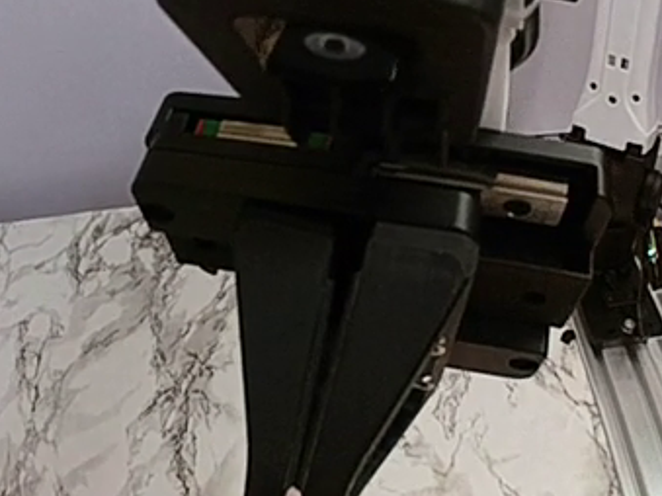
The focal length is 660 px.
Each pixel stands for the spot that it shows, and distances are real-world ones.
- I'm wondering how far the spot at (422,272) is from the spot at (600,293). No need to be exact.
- about 48 cm
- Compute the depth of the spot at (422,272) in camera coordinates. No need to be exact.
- about 12 cm
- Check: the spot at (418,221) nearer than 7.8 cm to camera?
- nope
